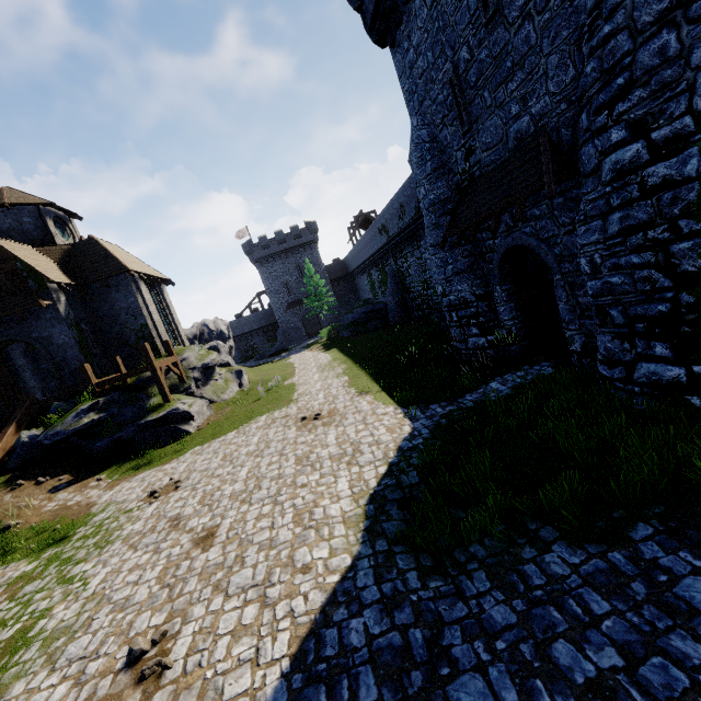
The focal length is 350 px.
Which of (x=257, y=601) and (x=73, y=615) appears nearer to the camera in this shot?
(x=257, y=601)

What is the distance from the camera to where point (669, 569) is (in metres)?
4.19

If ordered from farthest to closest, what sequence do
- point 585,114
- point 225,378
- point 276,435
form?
point 225,378
point 276,435
point 585,114

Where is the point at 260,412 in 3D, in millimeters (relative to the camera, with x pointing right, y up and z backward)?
(-4415, -3024, -17125)

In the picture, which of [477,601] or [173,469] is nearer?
[477,601]

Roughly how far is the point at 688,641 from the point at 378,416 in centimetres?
827

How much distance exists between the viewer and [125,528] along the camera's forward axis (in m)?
9.48

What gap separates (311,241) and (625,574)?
180ft

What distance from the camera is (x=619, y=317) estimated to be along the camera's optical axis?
7582mm

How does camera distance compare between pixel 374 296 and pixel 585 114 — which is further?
pixel 374 296

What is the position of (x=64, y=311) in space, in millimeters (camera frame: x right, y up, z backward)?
(-15910, 2160, -19469)

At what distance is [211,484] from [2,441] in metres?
11.7

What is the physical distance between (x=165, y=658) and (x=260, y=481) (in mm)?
4722

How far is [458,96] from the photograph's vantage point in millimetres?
11188

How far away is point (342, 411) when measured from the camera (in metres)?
13.0

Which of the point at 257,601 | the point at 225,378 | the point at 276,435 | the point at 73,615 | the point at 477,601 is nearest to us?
the point at 477,601

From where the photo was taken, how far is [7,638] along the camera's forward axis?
21.6ft

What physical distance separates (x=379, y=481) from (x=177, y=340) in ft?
77.5

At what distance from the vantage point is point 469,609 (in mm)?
4488

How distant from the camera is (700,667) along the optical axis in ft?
10.7

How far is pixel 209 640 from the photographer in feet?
16.3

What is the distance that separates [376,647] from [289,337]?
173ft

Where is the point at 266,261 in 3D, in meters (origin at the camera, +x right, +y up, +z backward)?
(-12.95, 13.79, -54.16)
